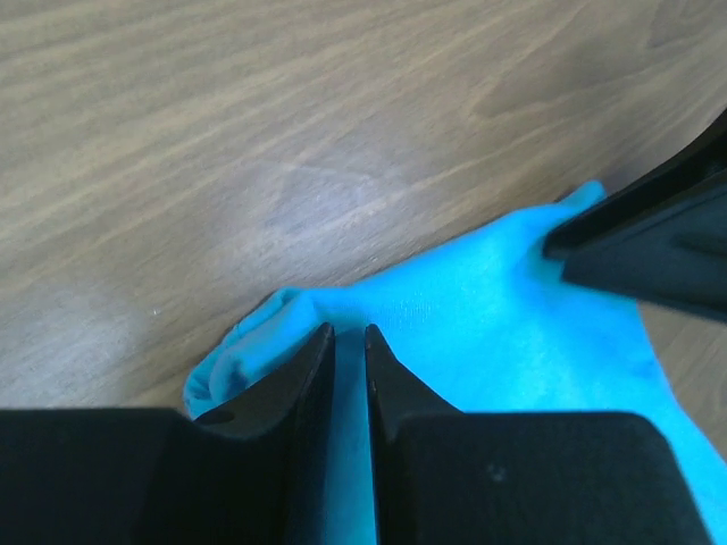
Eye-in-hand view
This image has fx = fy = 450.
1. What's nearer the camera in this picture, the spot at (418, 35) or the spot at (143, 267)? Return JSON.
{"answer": "spot at (143, 267)"}
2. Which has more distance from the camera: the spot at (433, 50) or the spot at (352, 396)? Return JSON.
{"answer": "spot at (433, 50)"}
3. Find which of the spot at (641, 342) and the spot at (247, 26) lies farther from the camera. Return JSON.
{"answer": "spot at (641, 342)"}
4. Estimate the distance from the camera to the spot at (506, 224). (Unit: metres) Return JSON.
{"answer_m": 0.187}
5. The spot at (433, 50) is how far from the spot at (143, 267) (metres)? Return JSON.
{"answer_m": 0.145}
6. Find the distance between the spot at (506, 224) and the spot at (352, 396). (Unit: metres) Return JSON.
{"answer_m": 0.098}
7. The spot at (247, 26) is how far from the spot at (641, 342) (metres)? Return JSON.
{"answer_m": 0.211}
